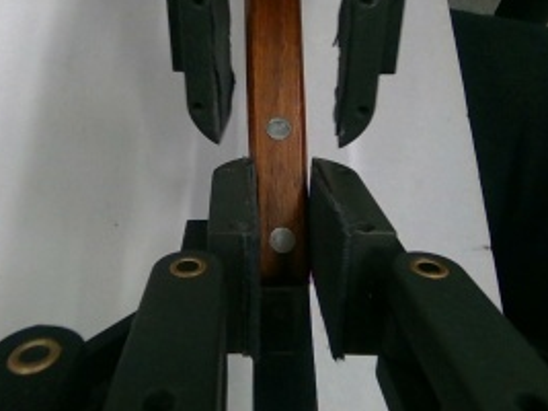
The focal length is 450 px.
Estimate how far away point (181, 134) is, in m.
0.170
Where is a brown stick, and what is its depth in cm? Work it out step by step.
Location: (276, 101)
Opposite edges: (250, 111), (303, 109)
Size in pixels = sqrt((303 - 250)^2 + (111 - 109)^2) = 53 px
Physical size ≈ 1.1 cm
Depth = focal length * physical size / size in pixels = 450 * 1.1 / 53 = 9.3 cm
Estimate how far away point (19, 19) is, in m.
0.188
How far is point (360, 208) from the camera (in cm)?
7.6
